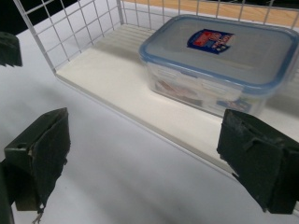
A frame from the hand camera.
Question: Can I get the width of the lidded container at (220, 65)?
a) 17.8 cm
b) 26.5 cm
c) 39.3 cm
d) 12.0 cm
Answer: d)

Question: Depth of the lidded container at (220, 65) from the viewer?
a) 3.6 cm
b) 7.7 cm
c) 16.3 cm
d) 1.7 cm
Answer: c)

